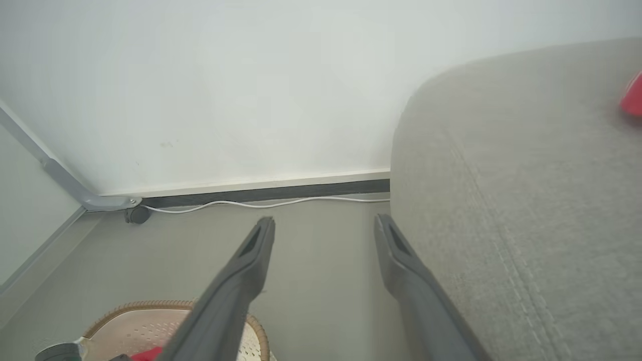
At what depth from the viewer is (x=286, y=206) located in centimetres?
72.1

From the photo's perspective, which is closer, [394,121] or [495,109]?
[495,109]

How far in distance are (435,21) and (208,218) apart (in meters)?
0.725

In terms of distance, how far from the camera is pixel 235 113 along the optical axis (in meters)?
0.579

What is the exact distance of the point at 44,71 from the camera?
0.542 meters

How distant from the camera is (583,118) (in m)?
0.158

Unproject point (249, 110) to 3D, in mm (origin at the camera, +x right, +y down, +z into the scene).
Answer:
(-157, -203, 569)

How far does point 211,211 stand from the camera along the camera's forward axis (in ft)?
2.517

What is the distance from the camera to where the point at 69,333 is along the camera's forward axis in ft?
1.740

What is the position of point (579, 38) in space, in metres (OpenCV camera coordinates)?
(0.466, -0.282, 0.400)

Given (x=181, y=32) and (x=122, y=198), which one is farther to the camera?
(x=122, y=198)

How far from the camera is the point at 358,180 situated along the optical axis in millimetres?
666

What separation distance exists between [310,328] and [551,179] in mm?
429

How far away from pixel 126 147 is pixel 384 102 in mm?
699

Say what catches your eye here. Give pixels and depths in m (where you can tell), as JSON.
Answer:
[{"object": "thin white cable", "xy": [261, 206]}, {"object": "grey bar", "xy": [60, 175], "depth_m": 0.721}, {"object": "small dark wheel", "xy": [137, 214], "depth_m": 0.781}, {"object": "wall", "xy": [251, 76], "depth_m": 0.515}]

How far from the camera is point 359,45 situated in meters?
0.455

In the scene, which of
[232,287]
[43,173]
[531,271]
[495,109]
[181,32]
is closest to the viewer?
[232,287]

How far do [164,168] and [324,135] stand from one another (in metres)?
0.492
